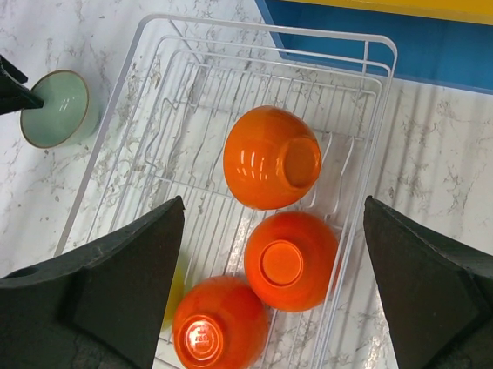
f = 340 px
### Which is true of the dish rack near [194, 73] compared with the orange bowl near [272, 157]: it is farther from the camera, or it is closer to the camera?
Farther.

### To get to the dish rack near [194, 73], does the orange bowl near [272, 157] need to travel up or down in the frame?
Up.

### If the dish rack near [194, 73] were picked up and set down at the orange bowl near [272, 157], which way would it have moved across the image: left or right?
Right.

### Is the 7 centimetres opening of the gripper too small for the orange bowl near [272, 157]? Return a boolean.
True

